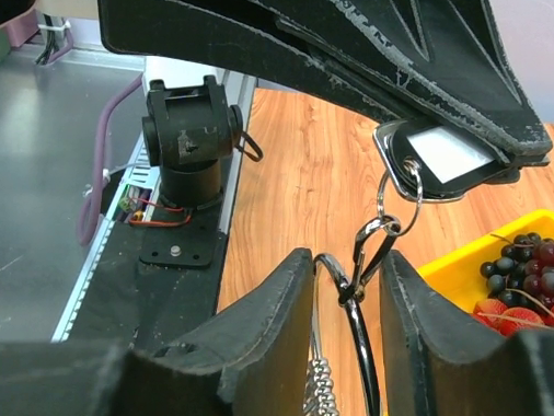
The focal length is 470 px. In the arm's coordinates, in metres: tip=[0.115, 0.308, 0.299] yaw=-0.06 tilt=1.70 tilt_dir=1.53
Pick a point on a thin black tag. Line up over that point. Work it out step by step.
Thin black tag: at (448, 154)
Spot straight below the gripper: below the image
Error right in the image ≈ 0.022 m
Error up in the image ≈ -0.004 m
Image right, in the arm's axes = (cos(yaw), sin(yaw)) = (cos(-0.06), sin(-0.06)) = (0.998, -0.060)
Image up, in the arm's axes = (-sin(yaw), cos(yaw)) = (0.060, 0.998)
Move = error right × image right + error up × image up = 0.022 × (0.998, -0.060) + (-0.004) × (0.060, 0.998) = (0.022, -0.005) m
New position = tip + move = (0.115, 0.308) + (0.022, -0.005) = (0.137, 0.303) m
Distance to move = √(0.022² + (-0.005)²) = 0.023 m
Lined up before the move (within 0.02 m)? 0.023 ≥ 0.02, so no
